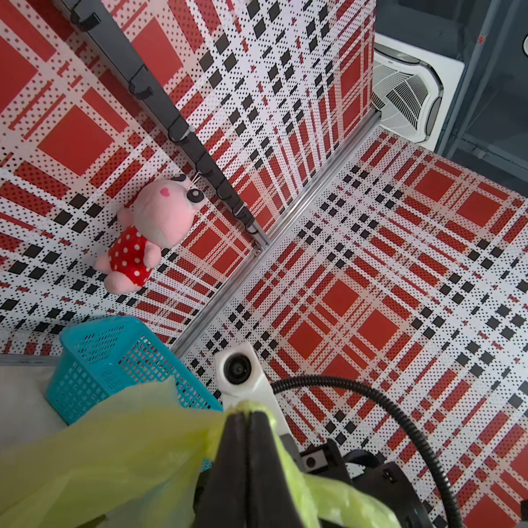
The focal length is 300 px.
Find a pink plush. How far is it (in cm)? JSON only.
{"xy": [156, 224], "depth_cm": 44.4}
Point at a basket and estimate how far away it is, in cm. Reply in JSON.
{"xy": [115, 354], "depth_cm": 67.1}
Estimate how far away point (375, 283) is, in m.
0.761
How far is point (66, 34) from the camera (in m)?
0.322
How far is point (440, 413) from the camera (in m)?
0.638
